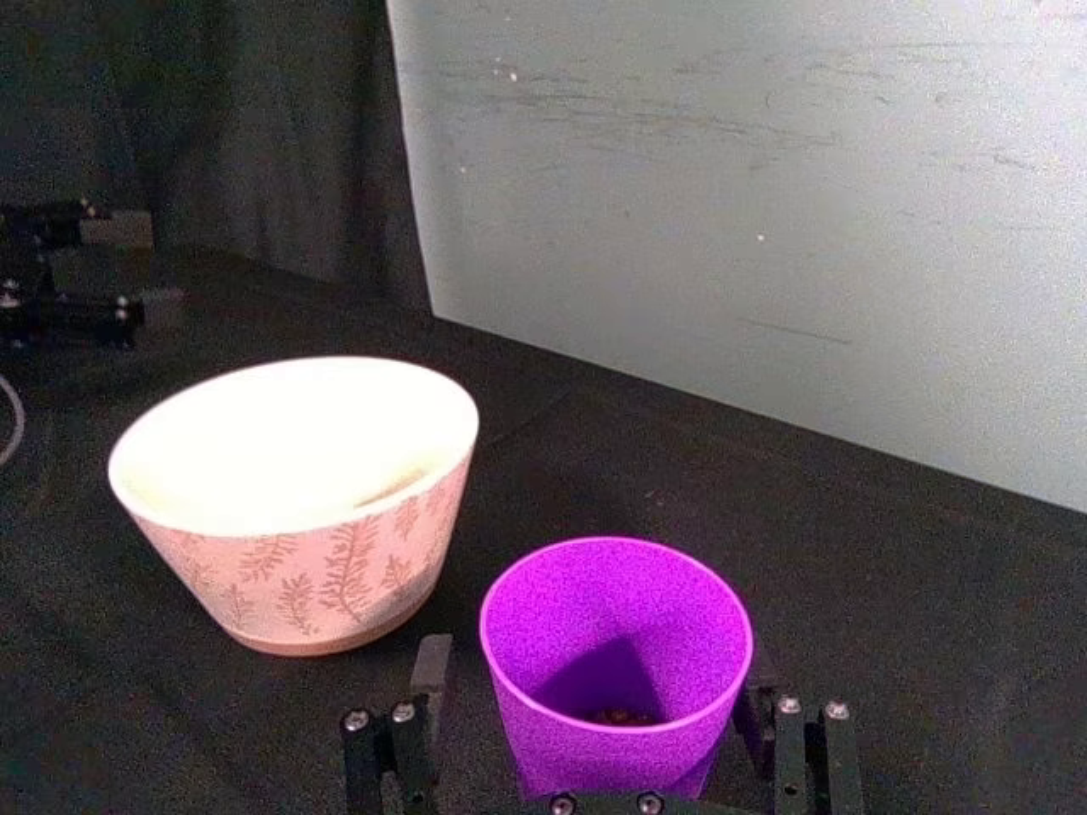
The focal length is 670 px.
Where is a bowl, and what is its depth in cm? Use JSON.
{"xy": [292, 484], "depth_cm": 31.7}
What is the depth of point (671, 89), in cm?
69.0
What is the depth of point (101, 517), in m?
0.34
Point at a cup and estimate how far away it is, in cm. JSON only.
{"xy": [602, 629], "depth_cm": 16.3}
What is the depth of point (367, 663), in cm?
26.0
